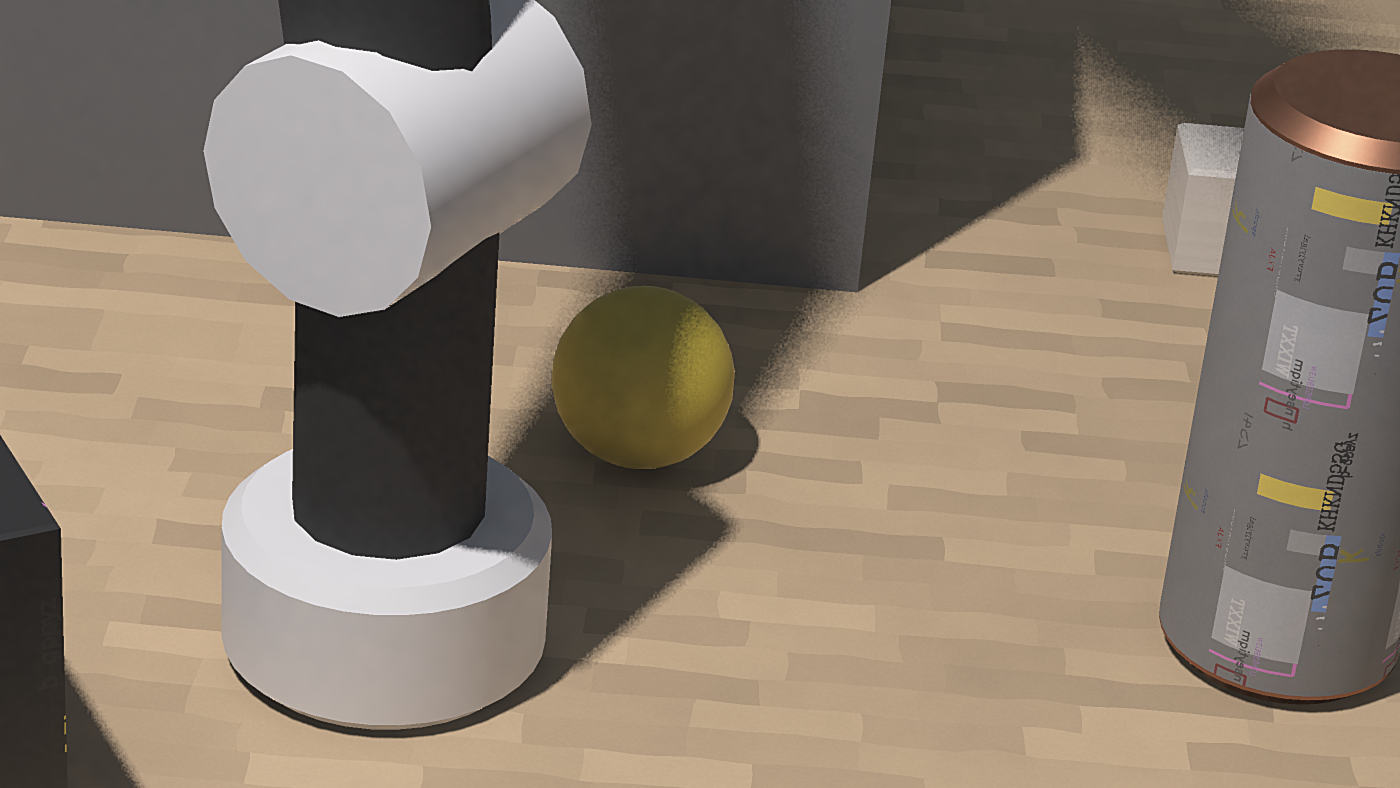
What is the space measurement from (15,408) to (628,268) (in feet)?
0.556

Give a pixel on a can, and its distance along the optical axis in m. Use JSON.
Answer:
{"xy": [1300, 400], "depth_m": 0.655}

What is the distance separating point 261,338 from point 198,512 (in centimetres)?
8.2

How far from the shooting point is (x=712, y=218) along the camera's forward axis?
2.740 ft

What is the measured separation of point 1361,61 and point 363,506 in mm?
224

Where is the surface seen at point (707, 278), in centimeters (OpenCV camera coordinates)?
(0.2, -3.0, 84.4)

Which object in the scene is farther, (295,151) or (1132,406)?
(1132,406)

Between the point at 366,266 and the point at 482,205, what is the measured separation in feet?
0.082

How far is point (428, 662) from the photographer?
2.132 feet

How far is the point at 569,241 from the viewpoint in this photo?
2.757 feet

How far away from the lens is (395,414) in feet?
2.085

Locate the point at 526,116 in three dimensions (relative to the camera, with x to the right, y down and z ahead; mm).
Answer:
(-33, -53, 619)

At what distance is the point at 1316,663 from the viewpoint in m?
0.684

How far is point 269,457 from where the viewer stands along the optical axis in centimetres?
75.0

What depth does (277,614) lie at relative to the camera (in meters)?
0.649

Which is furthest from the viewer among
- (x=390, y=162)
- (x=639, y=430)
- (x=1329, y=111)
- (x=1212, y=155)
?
(x=1212, y=155)

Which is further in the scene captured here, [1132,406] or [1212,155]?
[1212,155]

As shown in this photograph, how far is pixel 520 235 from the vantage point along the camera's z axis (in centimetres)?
84.0
